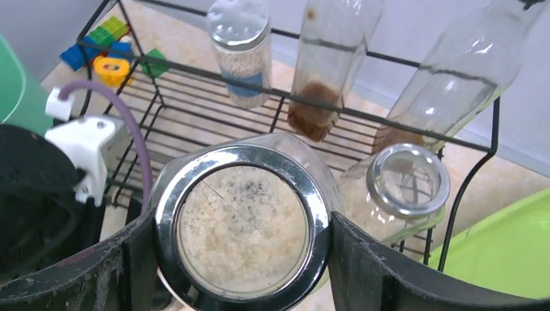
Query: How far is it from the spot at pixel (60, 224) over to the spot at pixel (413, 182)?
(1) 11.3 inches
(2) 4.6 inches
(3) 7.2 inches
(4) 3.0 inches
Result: 1
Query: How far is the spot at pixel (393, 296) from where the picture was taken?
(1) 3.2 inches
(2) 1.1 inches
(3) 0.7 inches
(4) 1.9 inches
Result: 1
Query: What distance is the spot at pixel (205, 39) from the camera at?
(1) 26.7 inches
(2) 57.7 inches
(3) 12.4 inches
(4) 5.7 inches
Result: 1
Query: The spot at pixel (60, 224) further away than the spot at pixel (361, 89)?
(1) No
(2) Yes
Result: 1
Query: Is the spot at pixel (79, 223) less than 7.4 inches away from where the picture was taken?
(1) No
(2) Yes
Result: 1
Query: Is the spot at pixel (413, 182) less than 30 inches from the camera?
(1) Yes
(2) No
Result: 1
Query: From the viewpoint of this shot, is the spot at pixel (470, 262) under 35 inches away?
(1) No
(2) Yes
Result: 2
